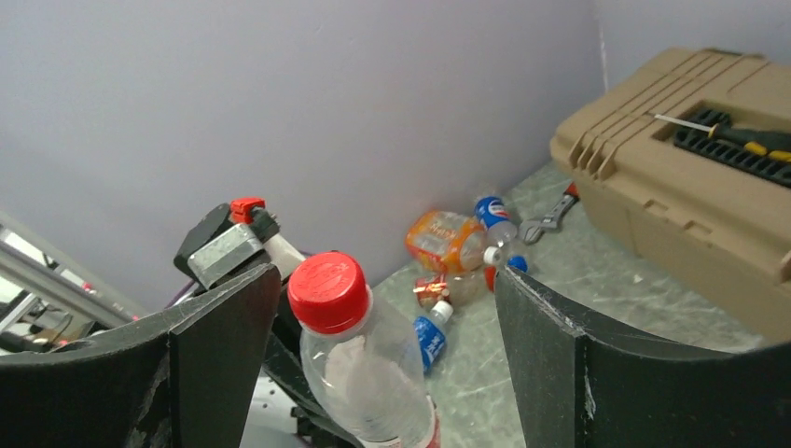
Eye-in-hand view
Operator: After a pan to centre the screwdriver seen at (767,144) that goes twice as far as needed, on which side of centre does the screwdriver seen at (767,144) end up, left or right?
Robot: Left.
Operator: Which of the gripper's sides, left or right, faces away from the screwdriver seen at (767,144) from the wrist camera's view?
Robot: Left.
Operator: If this photo were printed across a two-page spread, which page would the tan toolbox seen at (693,212) be on, left or right?
Robot: Right.
